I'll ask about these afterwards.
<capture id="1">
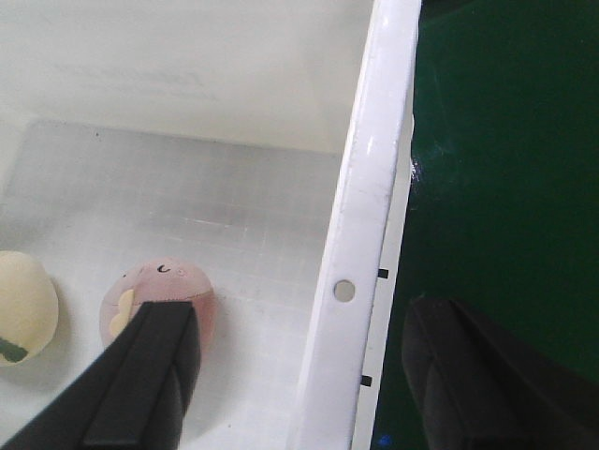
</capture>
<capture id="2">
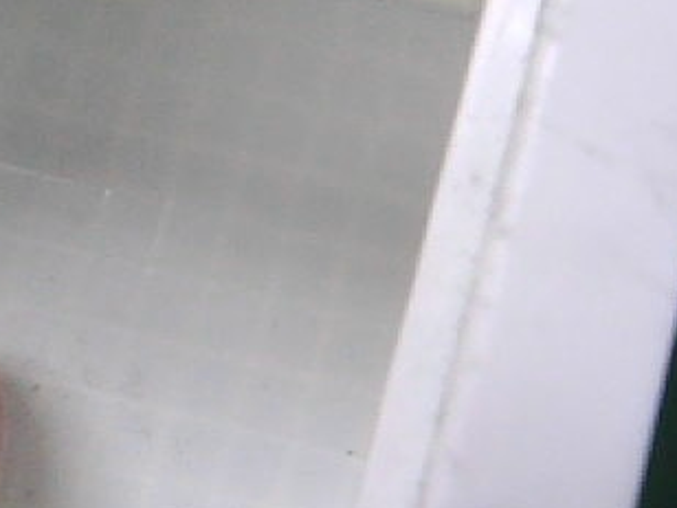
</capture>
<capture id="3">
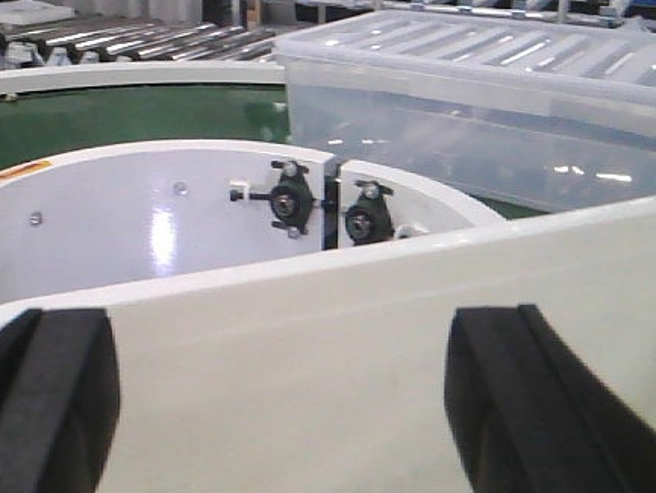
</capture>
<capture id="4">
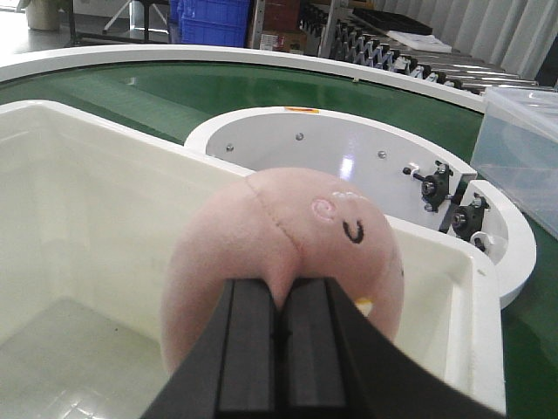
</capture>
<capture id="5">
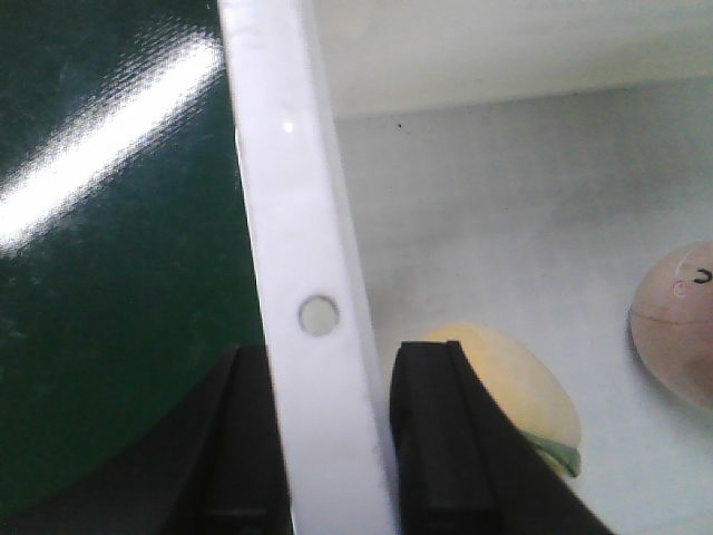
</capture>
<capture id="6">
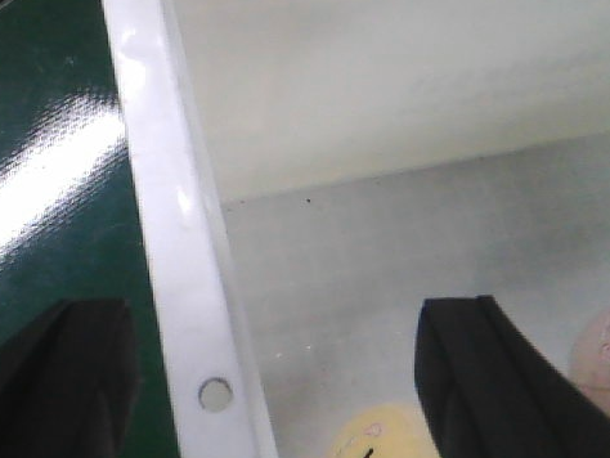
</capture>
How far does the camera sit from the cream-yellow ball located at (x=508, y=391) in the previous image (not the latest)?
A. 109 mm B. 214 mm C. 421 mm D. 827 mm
B
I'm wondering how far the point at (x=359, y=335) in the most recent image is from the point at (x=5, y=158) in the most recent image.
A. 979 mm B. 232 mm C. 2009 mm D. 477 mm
B
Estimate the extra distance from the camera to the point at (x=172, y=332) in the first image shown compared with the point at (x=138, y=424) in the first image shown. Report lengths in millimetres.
24 mm.
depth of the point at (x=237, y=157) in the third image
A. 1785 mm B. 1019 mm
B
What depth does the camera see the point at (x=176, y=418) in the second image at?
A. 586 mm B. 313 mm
B
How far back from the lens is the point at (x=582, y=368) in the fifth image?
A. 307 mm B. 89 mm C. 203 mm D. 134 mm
A
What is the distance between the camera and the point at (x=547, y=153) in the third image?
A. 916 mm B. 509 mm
A
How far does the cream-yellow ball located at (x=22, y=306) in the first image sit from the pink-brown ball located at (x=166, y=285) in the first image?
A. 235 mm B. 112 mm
B
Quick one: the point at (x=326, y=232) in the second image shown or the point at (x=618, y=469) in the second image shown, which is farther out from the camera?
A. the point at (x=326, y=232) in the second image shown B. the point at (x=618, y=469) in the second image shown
A
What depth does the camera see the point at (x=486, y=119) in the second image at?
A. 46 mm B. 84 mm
B
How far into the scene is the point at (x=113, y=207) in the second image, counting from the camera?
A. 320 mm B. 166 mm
A
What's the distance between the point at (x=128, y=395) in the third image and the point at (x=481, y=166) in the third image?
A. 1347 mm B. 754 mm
B
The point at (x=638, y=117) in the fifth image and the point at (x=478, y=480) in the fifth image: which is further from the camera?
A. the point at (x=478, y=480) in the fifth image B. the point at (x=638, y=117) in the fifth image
B
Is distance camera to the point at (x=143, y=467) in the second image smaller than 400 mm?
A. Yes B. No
A
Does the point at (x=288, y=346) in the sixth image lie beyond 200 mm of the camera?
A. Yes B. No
A
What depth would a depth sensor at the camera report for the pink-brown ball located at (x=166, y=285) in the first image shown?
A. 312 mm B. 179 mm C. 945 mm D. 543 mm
A
